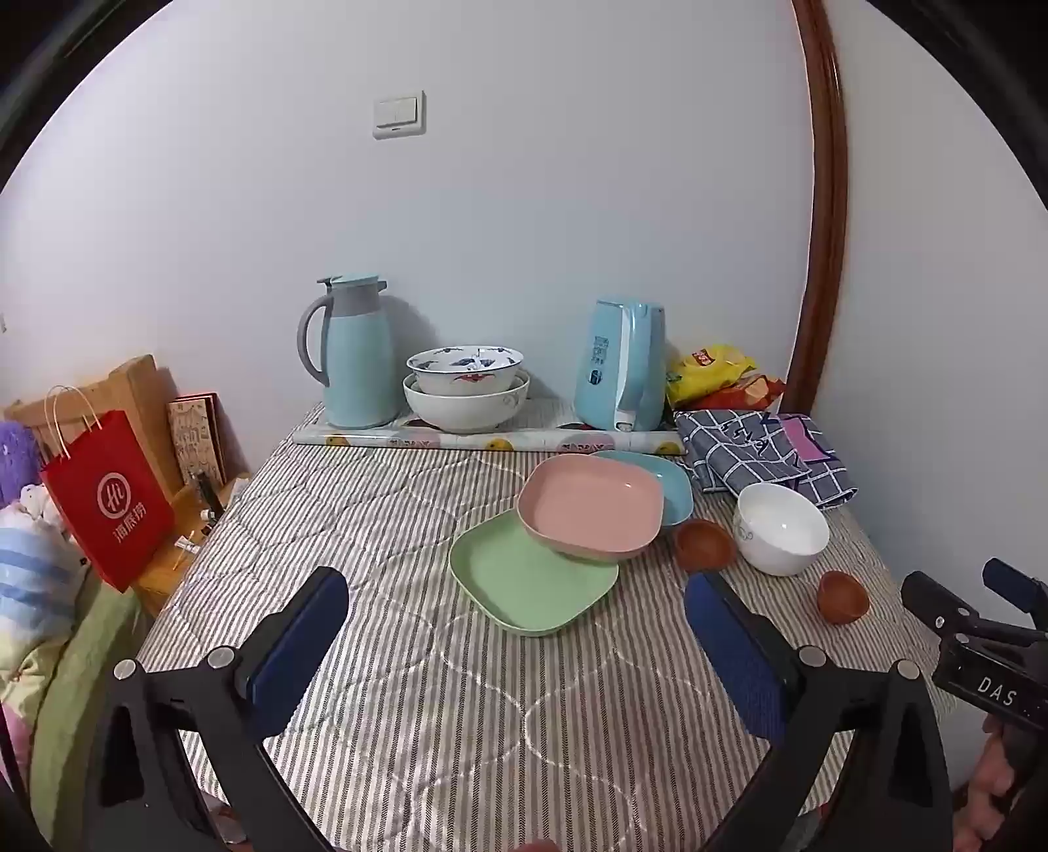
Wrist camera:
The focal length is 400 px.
Which object lies further away from the lens, the pink plate located at [587, 507] or the grey striped quilted mattress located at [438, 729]? Use a full sentence.
Answer: Between the pink plate located at [587, 507] and the grey striped quilted mattress, the object deeper in the scene is the pink plate.
I'm about to grab the pink plate located at [587, 507]. How wide is it? Use a full sentence.
Answer: The width across the pink plate located at [587, 507] works out to 0.15 m.
depth from camera for the green plate located at [532, 590]
Use a full sentence.
Answer: Along the camera's viewing axis, the green plate located at [532, 590] is 0.37 m out.
How far does the pink plate located at [587, 507] sit from the green plate located at [532, 590]? Use a full sentence.
Answer: The segment joining the green plate located at [532, 590] and the pink plate located at [587, 507] has a length of 0.11 m.
